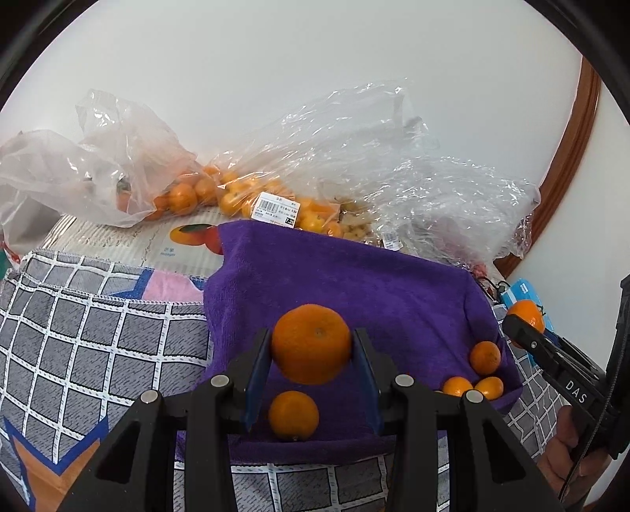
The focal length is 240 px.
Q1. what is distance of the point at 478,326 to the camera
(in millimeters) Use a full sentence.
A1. The camera is separated from the point at 478,326 by 271 mm.

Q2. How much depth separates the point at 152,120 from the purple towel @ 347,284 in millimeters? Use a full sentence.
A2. The distance from the camera to the purple towel @ 347,284 exceeds that to the point at 152,120 by 106 mm.

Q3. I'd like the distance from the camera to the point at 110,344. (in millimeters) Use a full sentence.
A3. The z-distance from the camera to the point at 110,344 is 136 mm.

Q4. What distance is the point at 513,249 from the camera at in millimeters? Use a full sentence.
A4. The camera's distance to the point at 513,249 comes out to 393 mm.

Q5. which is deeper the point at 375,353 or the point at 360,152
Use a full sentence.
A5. Comparing the point at 375,353 with the point at 360,152, the object at greater depth is the point at 360,152.

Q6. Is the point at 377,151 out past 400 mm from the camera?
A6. nope

